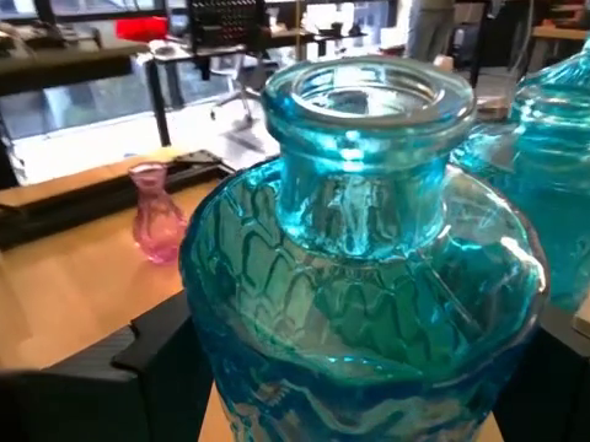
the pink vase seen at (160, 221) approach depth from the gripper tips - 30.6 centimeters
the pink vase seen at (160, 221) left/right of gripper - left
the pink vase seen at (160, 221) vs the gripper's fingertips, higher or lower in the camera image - higher
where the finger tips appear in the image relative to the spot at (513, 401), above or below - above
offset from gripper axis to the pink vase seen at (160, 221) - left: 16.6 centimeters, down: 9.7 centimeters
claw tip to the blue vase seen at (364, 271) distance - 4.4 centimeters
